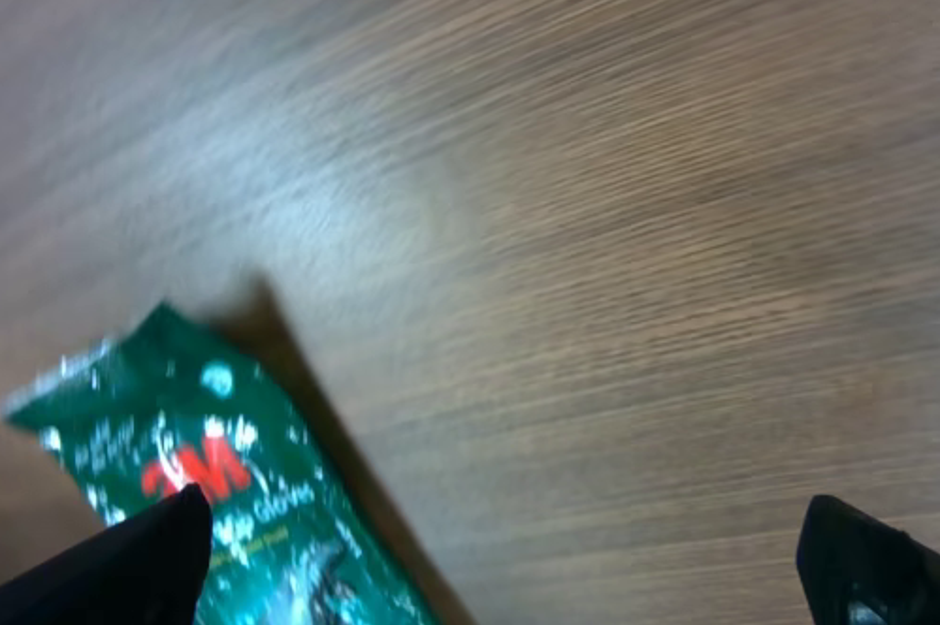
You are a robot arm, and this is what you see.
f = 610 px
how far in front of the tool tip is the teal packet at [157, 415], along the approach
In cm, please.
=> 15.9cm.
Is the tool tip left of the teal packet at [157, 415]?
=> No.
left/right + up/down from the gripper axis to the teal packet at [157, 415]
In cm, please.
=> 16.1cm to the left and 9.3cm down.
